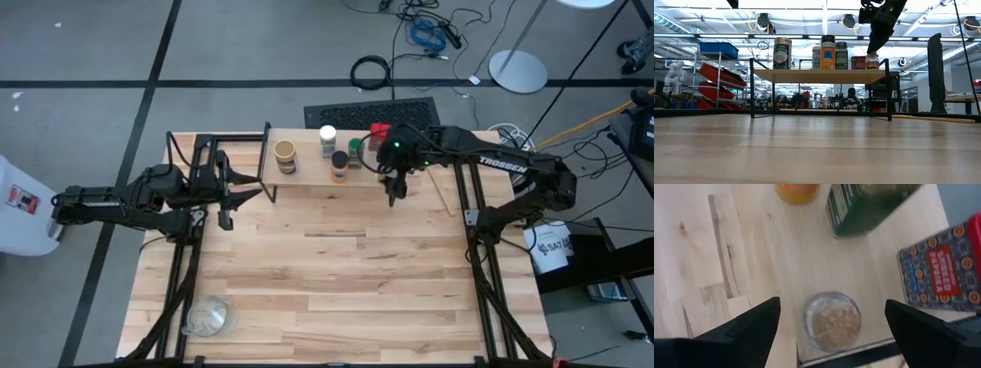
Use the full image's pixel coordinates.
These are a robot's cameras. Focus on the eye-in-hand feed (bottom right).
- Do you need to move left to be aligned with the red tin at (942,268)? (Y/N)
- N
- Homework: given the wrist camera view, must the robot's hand move up or down to point directly at the red tin at (942,268)? Reply in plain English.
- Head up to aim at the red tin at (942,268).
- At what distance from the camera does the small jar at (832,321) appear? Reply in plain English.
- The small jar at (832,321) sits about 4.0 inches away.
- how far is the red tin at (942,268) in front of gripper along the direction its pointing
Reply in plain English.
- Roughly 1.0 inches ahead of the tips.
- how much up/down does the arm need to go, in the gripper frame, to face the small jar at (832,321) straight on
Reply in plain English.
- Offset is 0.2 inches down.
